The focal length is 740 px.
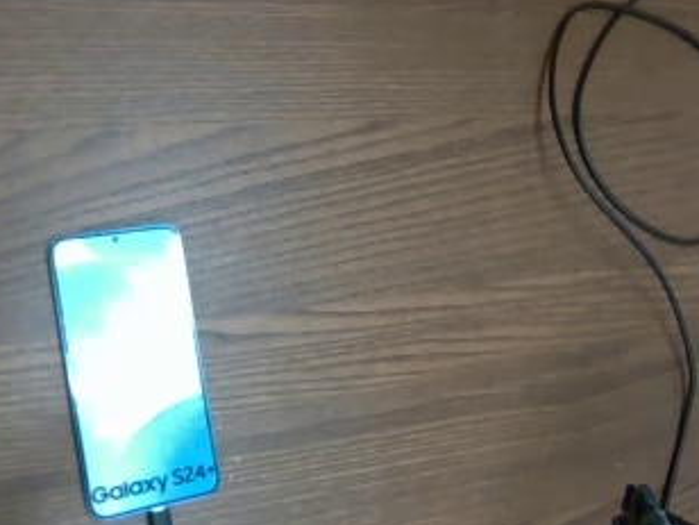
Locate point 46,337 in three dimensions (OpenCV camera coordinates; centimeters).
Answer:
(-17.0, 4.2, 39.7)

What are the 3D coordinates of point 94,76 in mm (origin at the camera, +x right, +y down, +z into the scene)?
(-154, -112, 431)

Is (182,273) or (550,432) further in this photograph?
(550,432)

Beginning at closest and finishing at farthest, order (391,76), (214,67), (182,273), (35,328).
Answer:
1. (35,328)
2. (182,273)
3. (214,67)
4. (391,76)

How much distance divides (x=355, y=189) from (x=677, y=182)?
0.940 ft

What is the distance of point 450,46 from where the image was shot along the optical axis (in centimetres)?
54.6

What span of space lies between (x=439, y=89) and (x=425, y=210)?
9.0 centimetres

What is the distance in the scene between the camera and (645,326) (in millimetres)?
584

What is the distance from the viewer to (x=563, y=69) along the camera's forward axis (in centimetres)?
58.7

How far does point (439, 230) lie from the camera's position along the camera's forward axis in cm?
51.8

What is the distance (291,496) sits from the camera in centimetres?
44.5

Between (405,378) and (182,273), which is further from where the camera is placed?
(405,378)

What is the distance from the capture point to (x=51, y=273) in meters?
0.401

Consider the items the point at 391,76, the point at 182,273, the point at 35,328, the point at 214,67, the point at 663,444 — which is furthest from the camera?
the point at 663,444

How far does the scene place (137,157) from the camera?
434 millimetres

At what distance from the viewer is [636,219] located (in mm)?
596

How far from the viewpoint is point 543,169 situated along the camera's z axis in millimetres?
564

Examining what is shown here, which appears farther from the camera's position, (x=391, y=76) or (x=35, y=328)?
(x=391, y=76)

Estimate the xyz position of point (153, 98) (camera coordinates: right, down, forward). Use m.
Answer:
(-0.121, -0.100, 0.444)

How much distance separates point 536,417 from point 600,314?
3.75 inches

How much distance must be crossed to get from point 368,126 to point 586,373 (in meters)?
0.239

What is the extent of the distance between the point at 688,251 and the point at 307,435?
0.352 meters

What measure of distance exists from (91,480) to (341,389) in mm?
162
